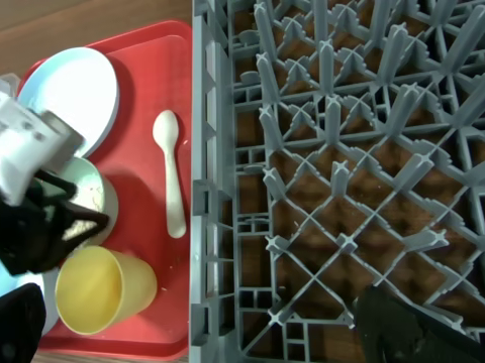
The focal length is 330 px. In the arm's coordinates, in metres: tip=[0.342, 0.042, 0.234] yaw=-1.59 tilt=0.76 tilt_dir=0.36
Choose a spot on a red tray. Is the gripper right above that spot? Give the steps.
Red tray: pixel (148, 53)
Where the gripper would land: (282, 281)
Offset right in the image ≈ -0.164 m
Offset up in the image ≈ 0.293 m
Image right, in the arm's axes = (cos(yaw), sin(yaw)) = (cos(-1.59), sin(-1.59)) = (-0.019, -1.000)
Image up, in the arm's axes = (-sin(yaw), cos(yaw)) = (1.000, -0.019)
Move = offset right × image right + offset up × image up = -0.164 × (-0.019, -1.000) + 0.293 × (1.000, -0.019) = (0.296, 0.158) m
New position = tip + move = (0.342, 0.042) + (0.296, 0.158) = (0.638, 0.200) m
Distance to move = √(0.296² + 0.158²) = 0.336 m
Lined up (within 0.02 m)? 0.336 ≥ 0.02, so no
